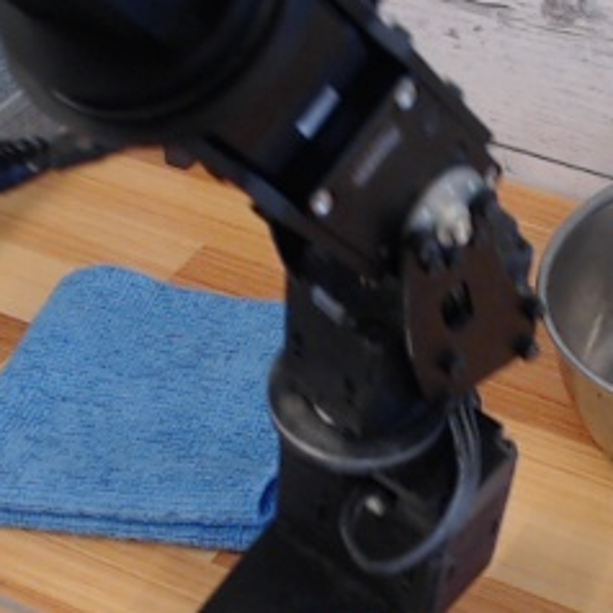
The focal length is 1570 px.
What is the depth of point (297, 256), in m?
0.313
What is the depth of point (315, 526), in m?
0.360
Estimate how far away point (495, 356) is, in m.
0.326
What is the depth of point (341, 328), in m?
0.308
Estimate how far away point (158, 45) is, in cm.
19.7
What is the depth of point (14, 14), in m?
0.209
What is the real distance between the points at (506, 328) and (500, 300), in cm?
1.1
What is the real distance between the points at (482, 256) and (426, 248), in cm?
2.0
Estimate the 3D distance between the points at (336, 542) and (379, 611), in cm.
1.9
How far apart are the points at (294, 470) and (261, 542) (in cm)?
2.5
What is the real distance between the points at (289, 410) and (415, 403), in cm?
2.7
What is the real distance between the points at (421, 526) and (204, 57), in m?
0.148
